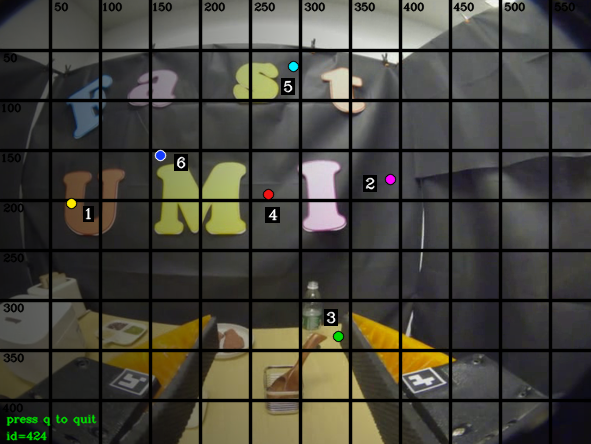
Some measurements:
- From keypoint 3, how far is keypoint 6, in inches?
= 40.5
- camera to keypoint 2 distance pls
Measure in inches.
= 39.5
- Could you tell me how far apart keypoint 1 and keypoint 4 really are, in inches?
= 34.0
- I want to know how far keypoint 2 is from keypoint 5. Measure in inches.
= 30.2
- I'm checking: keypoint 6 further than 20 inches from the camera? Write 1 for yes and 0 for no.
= 1
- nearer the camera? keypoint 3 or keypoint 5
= keypoint 3
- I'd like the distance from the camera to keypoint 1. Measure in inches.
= 28.2
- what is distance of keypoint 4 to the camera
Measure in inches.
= 37.0
